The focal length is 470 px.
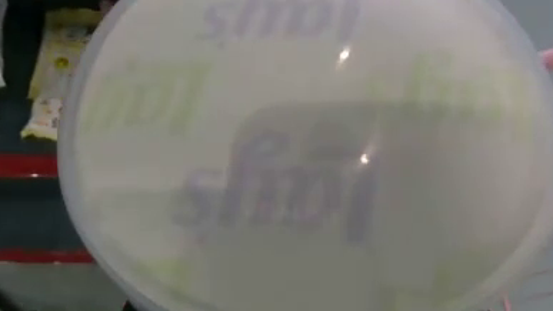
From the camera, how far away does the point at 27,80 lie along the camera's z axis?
0.792 metres

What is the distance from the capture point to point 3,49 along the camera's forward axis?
0.809 metres

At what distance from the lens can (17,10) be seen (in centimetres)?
84.7

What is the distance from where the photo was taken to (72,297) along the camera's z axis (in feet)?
3.605

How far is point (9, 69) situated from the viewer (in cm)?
79.4

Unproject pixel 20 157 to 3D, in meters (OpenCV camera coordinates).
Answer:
(-0.415, 0.004, 0.745)

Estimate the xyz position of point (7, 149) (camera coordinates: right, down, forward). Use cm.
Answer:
(-43.4, -1.0, 74.1)

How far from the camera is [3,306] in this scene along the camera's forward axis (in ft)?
3.487

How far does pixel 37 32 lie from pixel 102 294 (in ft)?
2.049

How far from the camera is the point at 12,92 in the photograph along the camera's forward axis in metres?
0.778

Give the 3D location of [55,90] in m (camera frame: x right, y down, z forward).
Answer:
(-0.364, -0.106, 0.764)

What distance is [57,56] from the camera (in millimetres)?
792

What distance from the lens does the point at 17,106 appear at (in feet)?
2.526
